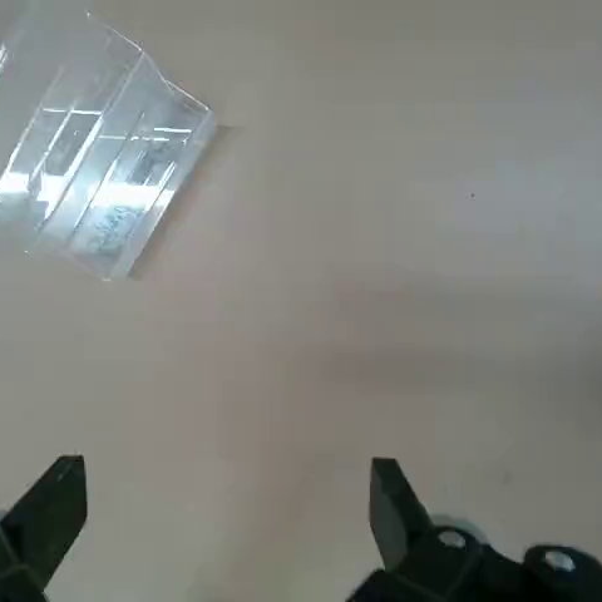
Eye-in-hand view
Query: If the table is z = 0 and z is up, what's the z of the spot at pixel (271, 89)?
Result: 0 millimeters
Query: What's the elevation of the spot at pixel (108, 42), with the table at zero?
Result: 16 millimeters
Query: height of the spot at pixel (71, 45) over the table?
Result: 25 millimeters
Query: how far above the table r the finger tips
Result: 493 millimeters
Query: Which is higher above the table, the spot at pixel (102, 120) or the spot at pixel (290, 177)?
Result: the spot at pixel (102, 120)
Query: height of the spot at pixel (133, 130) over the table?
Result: 23 millimeters
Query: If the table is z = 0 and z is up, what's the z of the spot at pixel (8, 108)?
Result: 41 millimeters
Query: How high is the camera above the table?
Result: 639 millimeters
